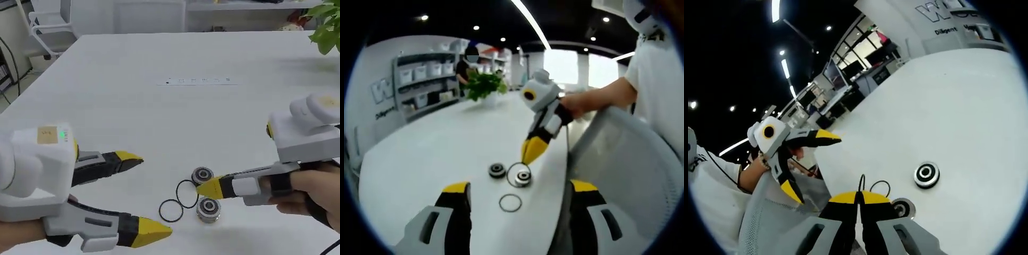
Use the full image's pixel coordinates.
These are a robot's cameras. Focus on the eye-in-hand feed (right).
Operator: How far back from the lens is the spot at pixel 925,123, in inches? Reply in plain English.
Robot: Along the camera's viewing axis, the spot at pixel 925,123 is 9.3 inches out.
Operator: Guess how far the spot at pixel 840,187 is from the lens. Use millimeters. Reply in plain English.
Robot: From the viewpoint of this photo, the spot at pixel 840,187 is 260 millimeters away.
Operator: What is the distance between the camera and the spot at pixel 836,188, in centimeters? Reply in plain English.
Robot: Seen from the camera, the spot at pixel 836,188 lies at a depth of 26.3 centimeters.
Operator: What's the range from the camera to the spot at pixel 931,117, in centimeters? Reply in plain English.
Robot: Measured from the camera, the spot at pixel 931,117 is 23.3 centimeters away.
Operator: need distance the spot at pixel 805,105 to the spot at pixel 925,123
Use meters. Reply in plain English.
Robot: The distance from the spot at pixel 805,105 to the spot at pixel 925,123 is 3.396 meters.
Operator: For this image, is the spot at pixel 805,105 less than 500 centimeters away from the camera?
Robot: Yes.
